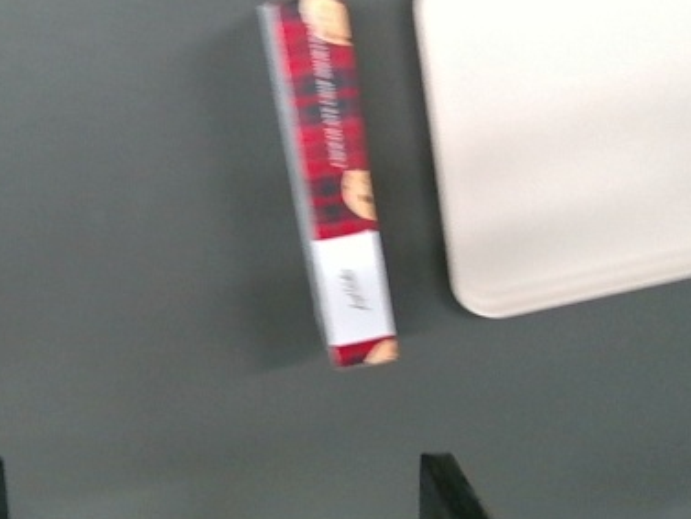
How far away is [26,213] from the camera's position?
0.485 m

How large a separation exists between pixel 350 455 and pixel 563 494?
0.190 metres

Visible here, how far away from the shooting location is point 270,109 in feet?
1.628

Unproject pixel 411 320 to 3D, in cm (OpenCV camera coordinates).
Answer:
(4.9, 4.6, 56.3)

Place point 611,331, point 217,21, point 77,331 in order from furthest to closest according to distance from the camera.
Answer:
point 611,331 → point 77,331 → point 217,21

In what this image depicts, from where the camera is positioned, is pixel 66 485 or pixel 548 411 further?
pixel 548 411

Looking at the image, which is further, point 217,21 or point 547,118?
point 547,118

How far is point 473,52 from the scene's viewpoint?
1.666ft

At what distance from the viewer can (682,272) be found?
0.587 metres

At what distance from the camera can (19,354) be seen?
514mm

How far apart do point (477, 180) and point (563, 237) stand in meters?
0.083

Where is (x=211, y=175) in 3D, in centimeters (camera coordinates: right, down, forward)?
(-9.6, -6.1, 50.2)

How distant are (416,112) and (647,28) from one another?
17.4 cm

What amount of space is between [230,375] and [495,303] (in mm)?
212

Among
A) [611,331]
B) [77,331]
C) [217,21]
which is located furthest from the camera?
[611,331]

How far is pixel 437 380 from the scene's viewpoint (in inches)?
22.95

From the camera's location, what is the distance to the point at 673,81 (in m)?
0.541

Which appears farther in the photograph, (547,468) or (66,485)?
(547,468)

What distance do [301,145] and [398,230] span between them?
143 mm

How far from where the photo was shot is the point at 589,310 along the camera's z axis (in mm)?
588

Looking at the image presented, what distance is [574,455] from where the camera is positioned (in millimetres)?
626

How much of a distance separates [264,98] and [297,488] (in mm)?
317

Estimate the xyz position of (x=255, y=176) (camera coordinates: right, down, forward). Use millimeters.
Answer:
(-65, -60, 508)
